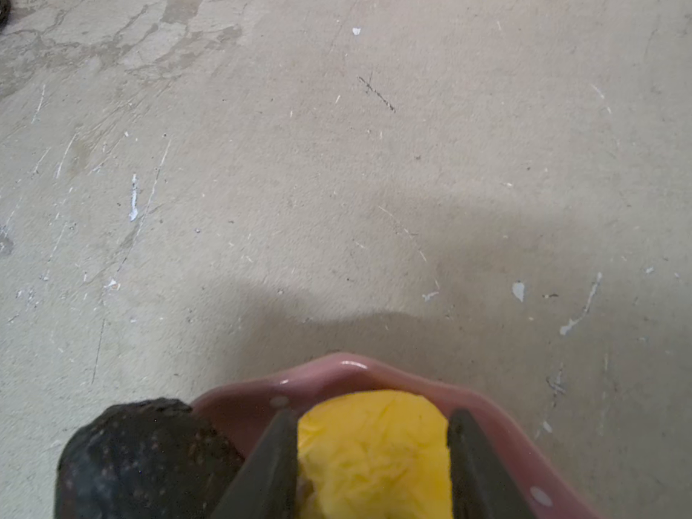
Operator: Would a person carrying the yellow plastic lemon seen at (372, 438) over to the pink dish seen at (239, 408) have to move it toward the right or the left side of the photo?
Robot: left
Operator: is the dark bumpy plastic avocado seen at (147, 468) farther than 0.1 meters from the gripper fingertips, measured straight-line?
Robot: no
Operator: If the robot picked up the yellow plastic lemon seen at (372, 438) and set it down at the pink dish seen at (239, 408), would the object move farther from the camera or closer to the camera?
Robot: farther
